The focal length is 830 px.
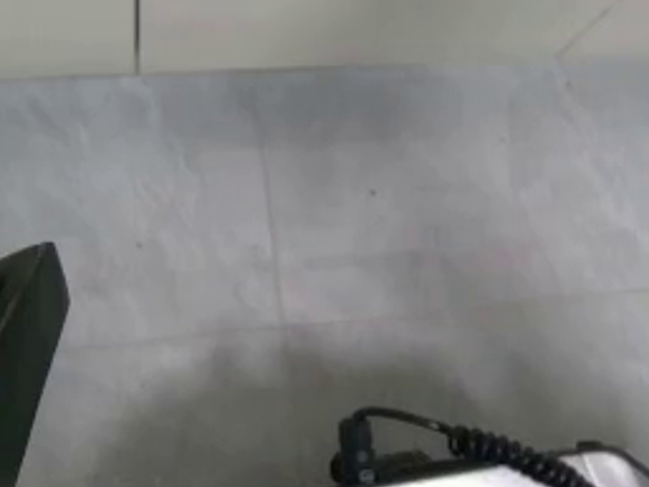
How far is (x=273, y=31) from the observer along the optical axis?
0.673 meters

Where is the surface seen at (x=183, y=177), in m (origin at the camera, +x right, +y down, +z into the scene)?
(-0.138, -0.062, 0.799)

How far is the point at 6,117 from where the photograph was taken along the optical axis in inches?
30.37

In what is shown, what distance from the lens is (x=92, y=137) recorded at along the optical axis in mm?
786

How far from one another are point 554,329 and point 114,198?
46.3 centimetres

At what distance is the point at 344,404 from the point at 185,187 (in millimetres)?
260

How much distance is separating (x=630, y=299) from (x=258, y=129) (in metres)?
0.433

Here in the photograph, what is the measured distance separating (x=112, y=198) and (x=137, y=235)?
43mm

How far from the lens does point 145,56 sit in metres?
0.683

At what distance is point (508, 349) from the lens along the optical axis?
0.837 m

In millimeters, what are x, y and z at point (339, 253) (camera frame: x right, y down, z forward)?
(14, 12, 819)

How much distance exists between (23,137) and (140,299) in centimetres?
18.6

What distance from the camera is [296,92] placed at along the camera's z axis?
847 mm

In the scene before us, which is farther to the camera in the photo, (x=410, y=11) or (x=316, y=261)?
(x=316, y=261)

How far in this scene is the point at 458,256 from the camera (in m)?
0.848

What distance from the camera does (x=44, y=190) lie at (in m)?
0.765

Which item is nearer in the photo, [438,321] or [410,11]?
[410,11]

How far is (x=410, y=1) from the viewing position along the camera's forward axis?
25.82 inches

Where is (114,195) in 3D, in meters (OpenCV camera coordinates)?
(-0.199, -0.044, 0.780)

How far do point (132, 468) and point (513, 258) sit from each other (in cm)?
43.7
